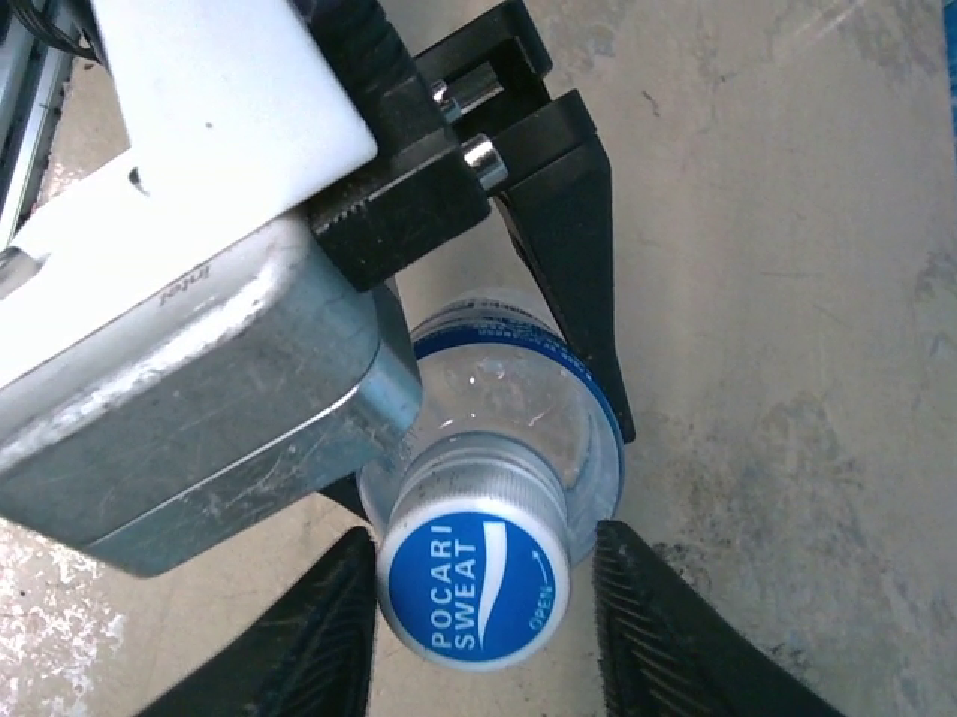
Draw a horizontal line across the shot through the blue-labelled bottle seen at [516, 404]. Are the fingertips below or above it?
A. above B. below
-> B. below
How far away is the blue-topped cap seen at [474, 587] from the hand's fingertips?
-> 11 mm
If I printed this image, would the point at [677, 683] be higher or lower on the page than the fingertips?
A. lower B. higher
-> A. lower
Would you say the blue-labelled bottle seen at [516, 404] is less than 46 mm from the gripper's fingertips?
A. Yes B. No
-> A. Yes
